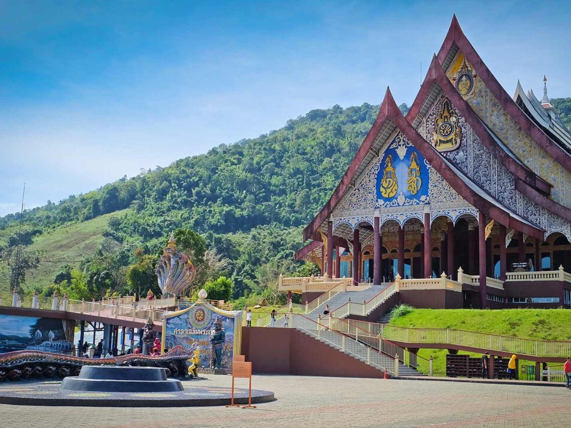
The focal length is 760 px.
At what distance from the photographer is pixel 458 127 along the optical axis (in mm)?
43640

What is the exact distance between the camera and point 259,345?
95.3ft

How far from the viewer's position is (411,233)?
4409 cm

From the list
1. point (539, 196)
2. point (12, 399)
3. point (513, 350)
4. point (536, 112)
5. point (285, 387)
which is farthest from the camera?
point (536, 112)

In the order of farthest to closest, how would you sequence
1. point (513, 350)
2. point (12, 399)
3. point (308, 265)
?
1. point (308, 265)
2. point (513, 350)
3. point (12, 399)

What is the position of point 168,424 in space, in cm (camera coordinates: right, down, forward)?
(-186, 334, 1208)

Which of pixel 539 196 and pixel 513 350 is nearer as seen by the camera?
pixel 513 350

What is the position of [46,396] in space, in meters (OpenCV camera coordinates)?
(-4.72, 3.60, 15.11)

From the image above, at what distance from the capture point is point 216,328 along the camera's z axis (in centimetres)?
2769

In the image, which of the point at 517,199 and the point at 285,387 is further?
the point at 517,199

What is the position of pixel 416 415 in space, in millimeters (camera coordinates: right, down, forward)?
(2481, 3820, 14287)

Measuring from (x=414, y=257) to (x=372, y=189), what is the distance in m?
5.68

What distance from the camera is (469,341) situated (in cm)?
2757

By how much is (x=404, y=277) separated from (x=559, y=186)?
10.1 metres

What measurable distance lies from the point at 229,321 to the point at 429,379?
24.7 ft

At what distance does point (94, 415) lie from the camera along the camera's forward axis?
1314 cm

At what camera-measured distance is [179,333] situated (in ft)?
94.4

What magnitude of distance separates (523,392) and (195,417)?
11.7 m

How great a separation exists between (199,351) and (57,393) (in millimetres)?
12393

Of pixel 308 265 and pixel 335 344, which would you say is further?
pixel 308 265

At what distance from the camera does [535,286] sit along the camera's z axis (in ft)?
122

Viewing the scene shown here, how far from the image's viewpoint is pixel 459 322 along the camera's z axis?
3125 centimetres

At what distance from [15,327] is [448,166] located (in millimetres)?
25514
